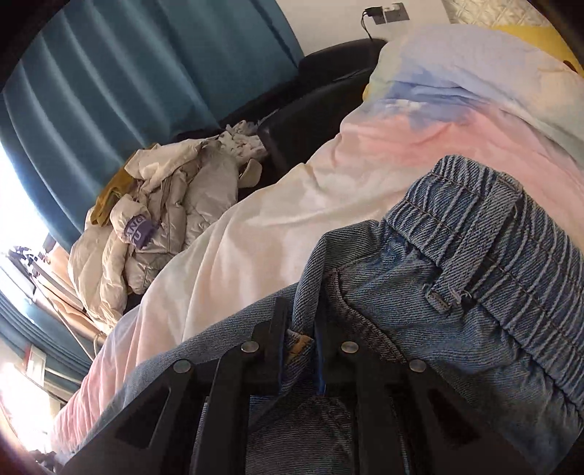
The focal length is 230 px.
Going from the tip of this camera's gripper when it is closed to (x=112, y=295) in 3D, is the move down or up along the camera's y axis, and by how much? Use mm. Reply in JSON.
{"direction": "down", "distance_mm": 126}

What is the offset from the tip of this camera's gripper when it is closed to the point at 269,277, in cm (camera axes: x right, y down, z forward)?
(-2.3, -1.1, 4.7)

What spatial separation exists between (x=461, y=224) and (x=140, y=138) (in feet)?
3.860

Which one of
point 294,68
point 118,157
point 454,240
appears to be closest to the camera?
point 454,240

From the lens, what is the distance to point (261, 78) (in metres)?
0.974

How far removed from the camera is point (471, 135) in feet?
0.606

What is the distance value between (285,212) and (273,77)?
4.003 feet

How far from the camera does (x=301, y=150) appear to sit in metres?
0.547

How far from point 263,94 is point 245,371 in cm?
130.8

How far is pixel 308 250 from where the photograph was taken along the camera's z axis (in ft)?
0.572

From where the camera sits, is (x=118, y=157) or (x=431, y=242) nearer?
(x=431, y=242)

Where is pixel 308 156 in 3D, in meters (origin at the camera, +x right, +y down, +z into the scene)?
(0.029, -0.237, 0.563)

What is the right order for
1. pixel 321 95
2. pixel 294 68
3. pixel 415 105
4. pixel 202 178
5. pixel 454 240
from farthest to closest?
pixel 294 68
pixel 202 178
pixel 321 95
pixel 415 105
pixel 454 240

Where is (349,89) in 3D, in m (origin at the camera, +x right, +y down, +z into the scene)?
(0.143, -0.430, 0.499)

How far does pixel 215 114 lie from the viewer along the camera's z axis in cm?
93.5

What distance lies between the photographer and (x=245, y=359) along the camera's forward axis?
7.1 cm

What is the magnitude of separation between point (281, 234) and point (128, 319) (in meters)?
0.248

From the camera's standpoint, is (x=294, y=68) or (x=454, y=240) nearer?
(x=454, y=240)

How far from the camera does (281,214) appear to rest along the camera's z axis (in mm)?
217

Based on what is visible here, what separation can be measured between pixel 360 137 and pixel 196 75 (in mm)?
1023

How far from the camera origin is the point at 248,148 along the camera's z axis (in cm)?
72.9

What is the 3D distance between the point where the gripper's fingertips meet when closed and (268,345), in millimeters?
50

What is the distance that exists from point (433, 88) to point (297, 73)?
1.131 meters

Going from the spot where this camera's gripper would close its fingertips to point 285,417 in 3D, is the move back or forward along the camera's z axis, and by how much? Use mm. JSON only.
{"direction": "back", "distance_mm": 52}

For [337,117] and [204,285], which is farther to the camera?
[337,117]

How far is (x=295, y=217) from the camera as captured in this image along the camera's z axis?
0.669ft

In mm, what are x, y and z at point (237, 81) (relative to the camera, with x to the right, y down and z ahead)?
(-316, -857, 910)
